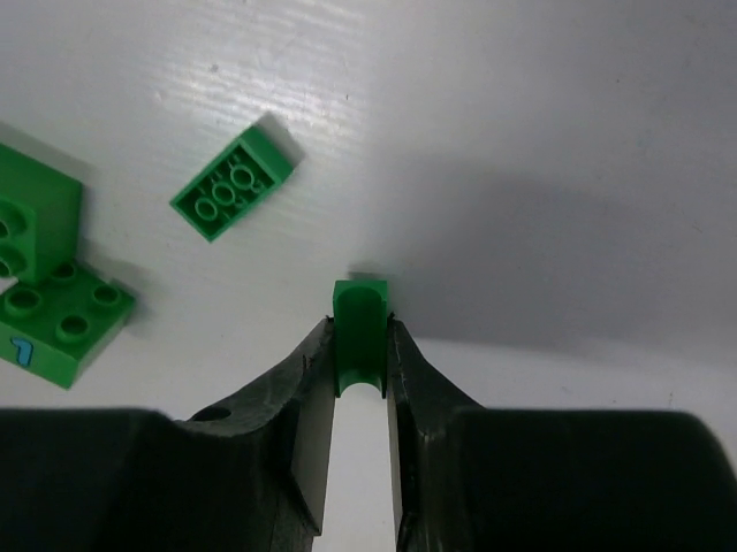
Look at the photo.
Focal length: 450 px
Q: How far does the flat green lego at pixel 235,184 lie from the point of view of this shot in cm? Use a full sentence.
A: From the lens, the flat green lego at pixel 235,184 is about 11.7 centimeters away.
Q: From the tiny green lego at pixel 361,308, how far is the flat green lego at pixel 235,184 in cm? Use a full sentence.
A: As the crow flies, the tiny green lego at pixel 361,308 to the flat green lego at pixel 235,184 is 5.0 centimeters.
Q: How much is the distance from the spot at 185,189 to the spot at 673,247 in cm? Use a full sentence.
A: The distance from the spot at 185,189 to the spot at 673,247 is 13.2 centimeters.
